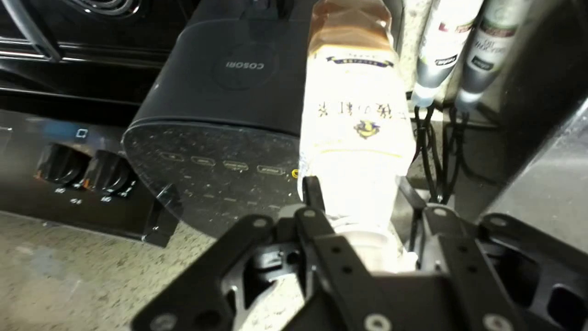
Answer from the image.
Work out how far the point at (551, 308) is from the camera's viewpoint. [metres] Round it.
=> About 0.10 m from the camera.
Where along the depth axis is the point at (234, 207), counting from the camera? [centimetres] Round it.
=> Around 37 cm.
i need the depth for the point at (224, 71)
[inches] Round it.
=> 12 in, roughly.
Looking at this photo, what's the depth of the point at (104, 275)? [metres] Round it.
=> Around 0.51 m.
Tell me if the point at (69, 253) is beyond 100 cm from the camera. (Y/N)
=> N
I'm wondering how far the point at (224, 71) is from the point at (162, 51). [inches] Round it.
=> Around 12 in, point to point.
